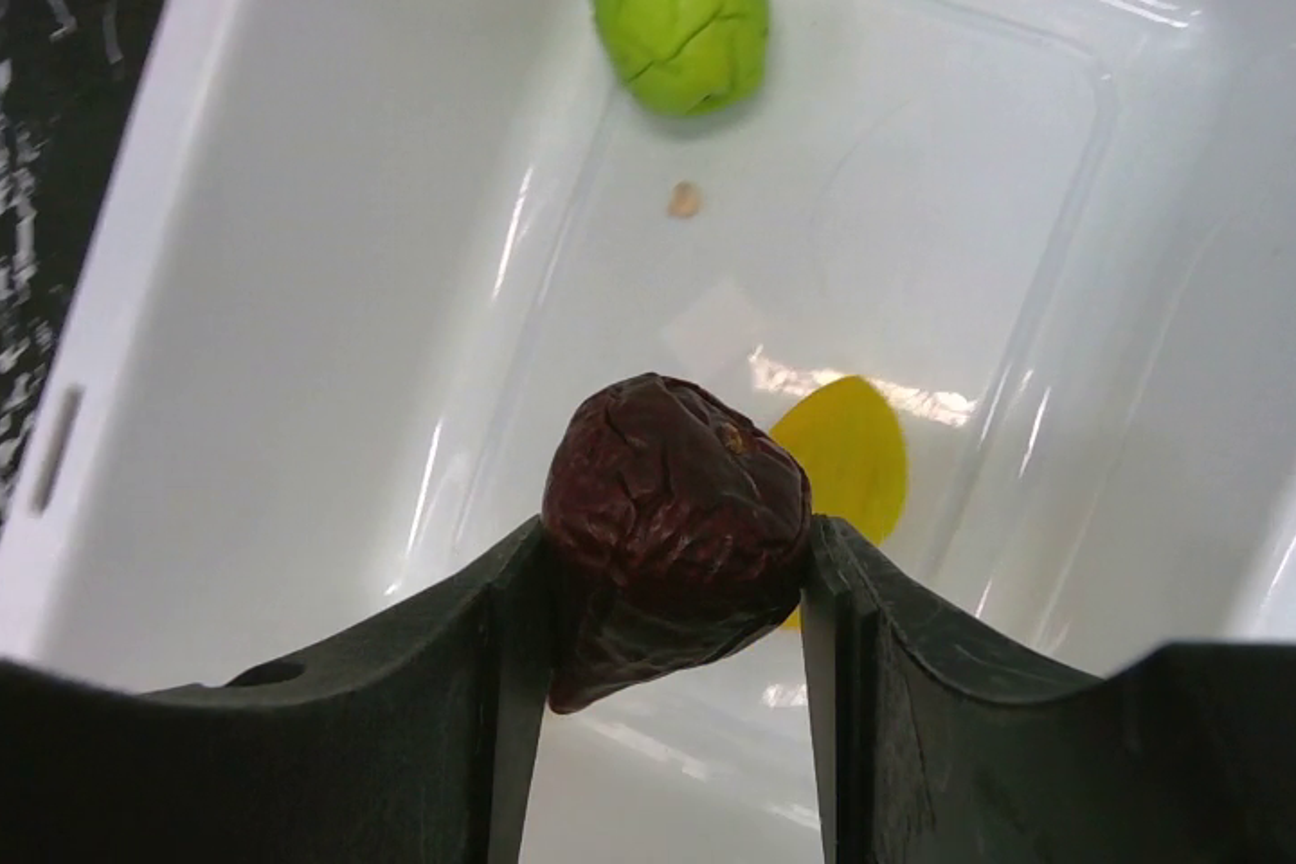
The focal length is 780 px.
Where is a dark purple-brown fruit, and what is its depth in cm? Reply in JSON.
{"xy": [675, 513], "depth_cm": 11.5}
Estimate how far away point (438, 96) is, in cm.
28.9
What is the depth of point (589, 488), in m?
0.119
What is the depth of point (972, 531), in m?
0.313
